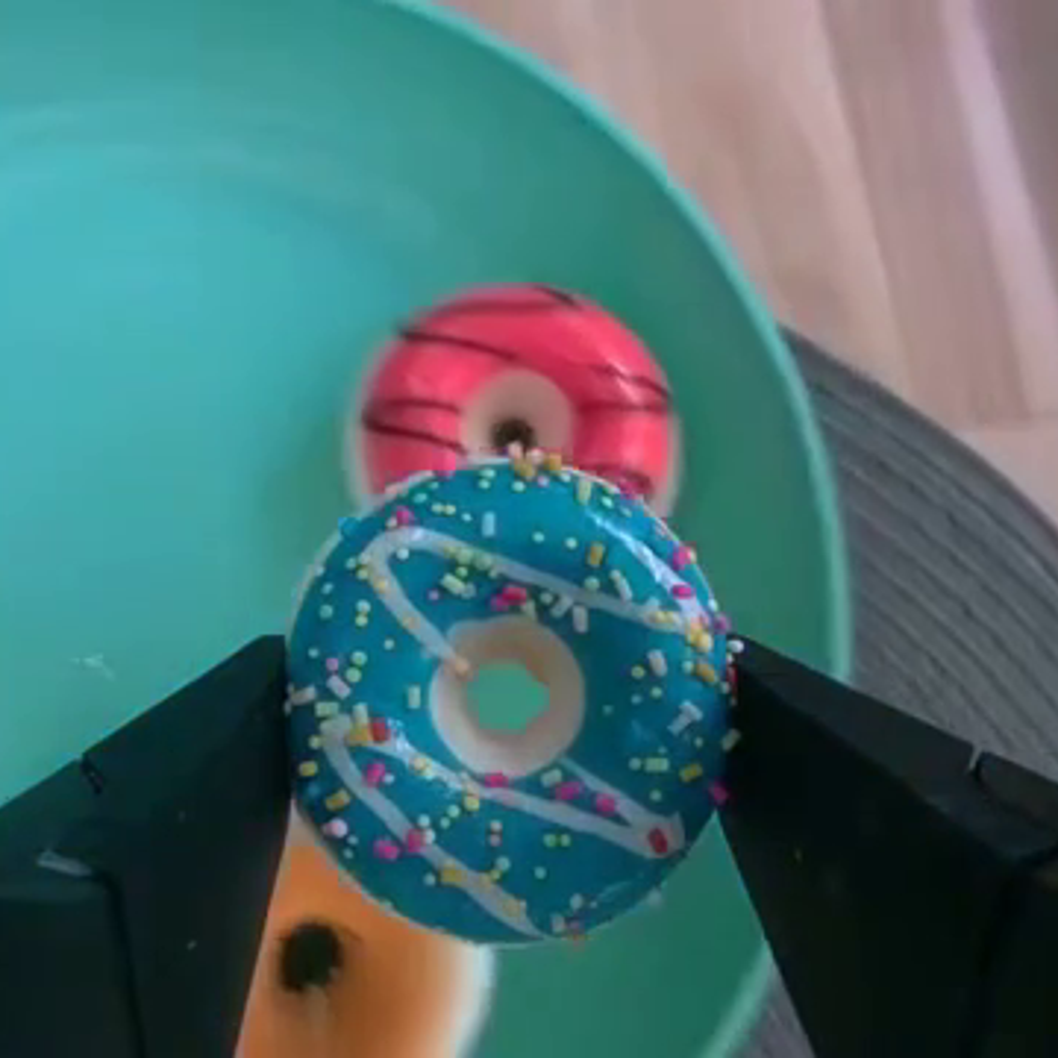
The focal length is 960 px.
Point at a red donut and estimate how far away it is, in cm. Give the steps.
Position in the image: (512, 368)
Edges: (365, 387), (670, 403)
Size in pixels = √((670 - 365)² + (403 - 387)²) = 305 px
True size ≈ 4.5 cm
Depth = focal length · true size / size in pixels = 960 · 4.5 / 305 = 14.2 cm
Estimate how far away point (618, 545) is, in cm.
9.2
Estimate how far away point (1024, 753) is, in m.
0.154
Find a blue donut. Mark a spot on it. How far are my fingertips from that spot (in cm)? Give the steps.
Where the fingertips would meet: at (518, 688), depth ≈ 10.9 cm
Blue donut: at (506, 833), depth ≈ 9.0 cm
Forward = object depth - fingertip depth = 9.0 - 10.9 = -1.9 cm
Right of the fingertips ≈ -0.3 cm
Down from the fingertips ≈ 1.0 cm
Distance = √(forward² + right² + down²) = √((-1.9)² + (-0.3)² + 1.0²) = 2.2 cm
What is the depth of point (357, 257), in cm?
16.4
